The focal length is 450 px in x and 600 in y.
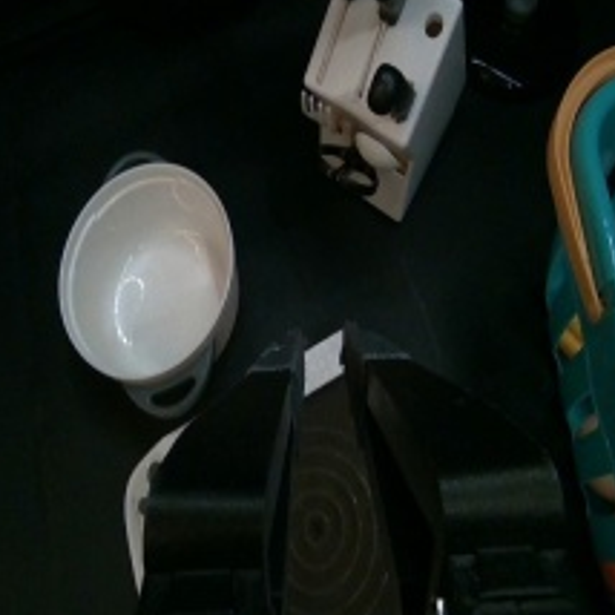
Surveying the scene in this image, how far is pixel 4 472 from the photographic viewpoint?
12.40 inches

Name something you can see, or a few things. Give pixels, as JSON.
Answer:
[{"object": "white knife block", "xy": [386, 64]}]

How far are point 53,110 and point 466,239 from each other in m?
0.387

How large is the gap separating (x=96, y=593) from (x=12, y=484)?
0.290ft

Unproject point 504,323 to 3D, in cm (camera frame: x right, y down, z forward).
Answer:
(14.1, 0.8, 32.5)

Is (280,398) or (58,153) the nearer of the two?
(280,398)

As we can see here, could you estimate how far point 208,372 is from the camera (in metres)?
0.313

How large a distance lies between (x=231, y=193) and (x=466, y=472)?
0.328m

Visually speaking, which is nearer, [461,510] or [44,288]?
[461,510]

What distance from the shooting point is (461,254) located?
344mm

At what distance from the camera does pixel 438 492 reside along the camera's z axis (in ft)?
0.241

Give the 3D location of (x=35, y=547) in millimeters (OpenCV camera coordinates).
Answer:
(-182, 121, 298)

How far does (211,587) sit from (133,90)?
0.426 m

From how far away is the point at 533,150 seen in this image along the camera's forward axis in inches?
14.52

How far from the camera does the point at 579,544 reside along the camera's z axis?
281 mm

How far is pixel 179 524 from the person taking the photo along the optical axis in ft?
0.233

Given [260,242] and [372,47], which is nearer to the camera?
[372,47]

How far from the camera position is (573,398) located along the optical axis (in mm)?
276
